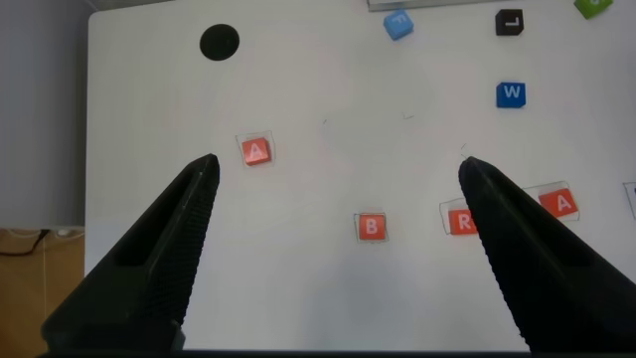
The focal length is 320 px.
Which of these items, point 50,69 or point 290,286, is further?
point 50,69

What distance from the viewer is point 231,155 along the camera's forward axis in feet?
1.42

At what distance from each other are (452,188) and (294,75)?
26.0cm

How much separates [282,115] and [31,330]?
4.175 ft

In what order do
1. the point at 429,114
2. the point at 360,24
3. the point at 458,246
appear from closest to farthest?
the point at 458,246
the point at 429,114
the point at 360,24

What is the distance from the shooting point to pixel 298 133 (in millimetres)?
433

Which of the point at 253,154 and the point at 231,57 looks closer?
the point at 253,154

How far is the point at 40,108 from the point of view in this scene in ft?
1.39

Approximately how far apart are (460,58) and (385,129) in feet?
0.48

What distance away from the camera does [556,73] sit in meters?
0.43

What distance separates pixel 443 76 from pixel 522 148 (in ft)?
0.46

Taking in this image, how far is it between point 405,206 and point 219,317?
10.75 inches

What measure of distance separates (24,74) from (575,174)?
716 millimetres

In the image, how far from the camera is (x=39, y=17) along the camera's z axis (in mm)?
442

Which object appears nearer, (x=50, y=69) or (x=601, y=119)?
(x=601, y=119)

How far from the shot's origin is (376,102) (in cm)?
43.4

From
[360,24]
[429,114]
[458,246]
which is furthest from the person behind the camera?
[360,24]

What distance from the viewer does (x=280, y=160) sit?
42.8cm

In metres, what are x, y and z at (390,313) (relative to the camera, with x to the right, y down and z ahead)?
(0.095, 0.164, 0.387)

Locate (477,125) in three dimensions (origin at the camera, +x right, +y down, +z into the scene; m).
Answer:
(0.218, -0.069, 0.421)

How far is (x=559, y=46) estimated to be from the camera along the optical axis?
433 mm

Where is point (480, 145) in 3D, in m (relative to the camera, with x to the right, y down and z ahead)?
(0.220, -0.042, 0.416)

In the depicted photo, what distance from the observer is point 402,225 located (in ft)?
1.33
